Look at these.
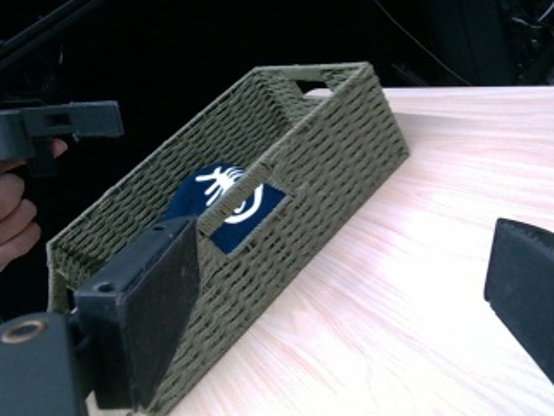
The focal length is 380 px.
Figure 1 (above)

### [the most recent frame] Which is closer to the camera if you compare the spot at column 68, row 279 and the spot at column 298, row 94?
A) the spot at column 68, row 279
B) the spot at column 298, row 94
A) the spot at column 68, row 279

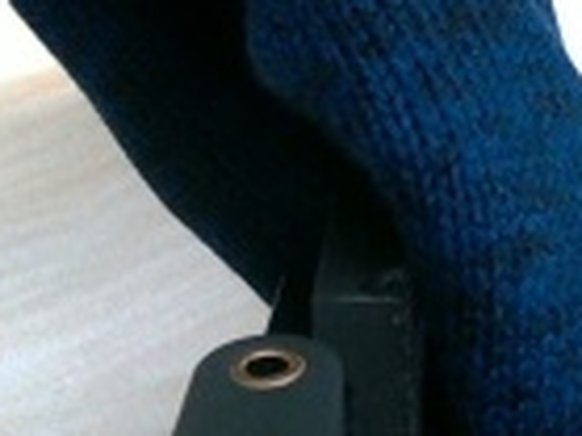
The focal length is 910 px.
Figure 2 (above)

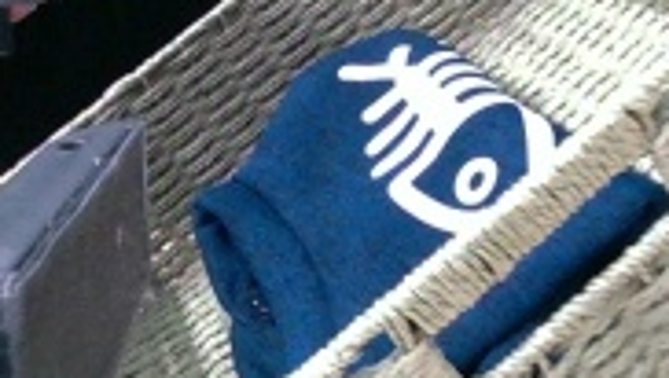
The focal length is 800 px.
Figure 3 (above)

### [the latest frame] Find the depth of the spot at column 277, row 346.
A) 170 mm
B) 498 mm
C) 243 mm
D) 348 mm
D) 348 mm

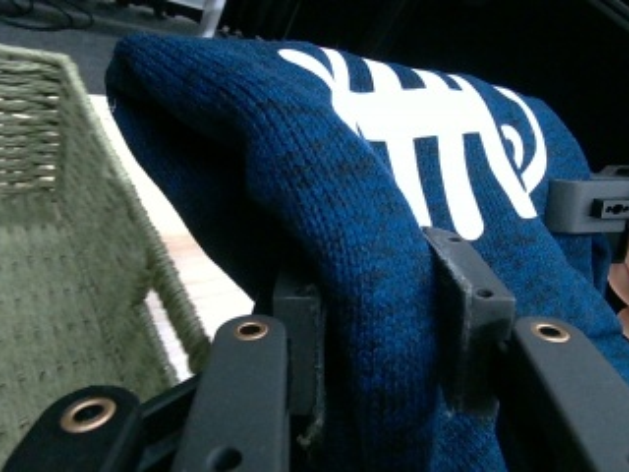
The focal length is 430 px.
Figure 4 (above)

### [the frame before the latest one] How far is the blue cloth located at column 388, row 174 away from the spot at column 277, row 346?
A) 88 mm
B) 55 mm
A) 88 mm

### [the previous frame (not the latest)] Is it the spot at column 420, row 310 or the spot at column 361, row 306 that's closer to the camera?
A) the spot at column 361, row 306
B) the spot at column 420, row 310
B) the spot at column 420, row 310

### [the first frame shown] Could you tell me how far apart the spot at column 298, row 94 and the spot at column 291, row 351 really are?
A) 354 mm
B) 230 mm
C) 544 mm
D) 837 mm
A) 354 mm

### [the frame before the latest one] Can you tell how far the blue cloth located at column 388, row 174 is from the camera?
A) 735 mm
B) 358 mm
B) 358 mm

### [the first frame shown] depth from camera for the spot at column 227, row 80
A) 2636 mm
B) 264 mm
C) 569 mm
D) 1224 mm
D) 1224 mm

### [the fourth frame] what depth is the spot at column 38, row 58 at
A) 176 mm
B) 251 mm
B) 251 mm

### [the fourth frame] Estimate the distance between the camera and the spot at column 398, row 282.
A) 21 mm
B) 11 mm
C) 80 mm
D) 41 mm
C) 80 mm

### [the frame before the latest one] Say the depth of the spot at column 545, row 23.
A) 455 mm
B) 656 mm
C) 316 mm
A) 455 mm

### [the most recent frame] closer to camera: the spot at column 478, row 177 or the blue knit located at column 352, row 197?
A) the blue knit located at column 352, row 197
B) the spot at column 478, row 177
A) the blue knit located at column 352, row 197

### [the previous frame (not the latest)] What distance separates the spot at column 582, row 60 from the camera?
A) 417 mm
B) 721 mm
A) 417 mm

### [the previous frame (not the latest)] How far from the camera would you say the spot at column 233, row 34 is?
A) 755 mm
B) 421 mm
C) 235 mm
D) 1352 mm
B) 421 mm

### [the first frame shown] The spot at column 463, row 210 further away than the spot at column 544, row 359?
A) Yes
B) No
A) Yes

